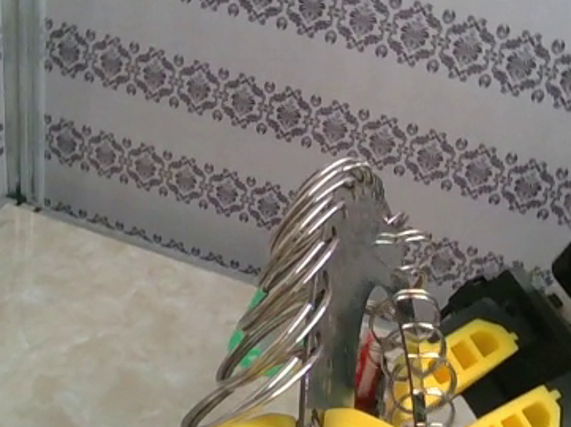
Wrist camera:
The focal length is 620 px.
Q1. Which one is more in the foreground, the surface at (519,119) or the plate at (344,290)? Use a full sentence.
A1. Between the surface at (519,119) and the plate at (344,290), the one closer to the camera is the plate at (344,290).

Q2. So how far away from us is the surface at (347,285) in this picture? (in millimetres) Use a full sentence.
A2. The camera sees the surface at (347,285) at a depth of 111mm.

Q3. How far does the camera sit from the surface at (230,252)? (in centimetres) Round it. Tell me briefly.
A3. The surface at (230,252) lies at roughly 88cm from the camera.

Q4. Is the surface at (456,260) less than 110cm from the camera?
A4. Yes.

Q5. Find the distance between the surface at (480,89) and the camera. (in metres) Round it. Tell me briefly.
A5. The surface at (480,89) is at a depth of 0.69m.

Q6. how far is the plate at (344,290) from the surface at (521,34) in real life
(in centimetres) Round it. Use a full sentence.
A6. The distance of the surface at (521,34) from the plate at (344,290) is about 63cm.

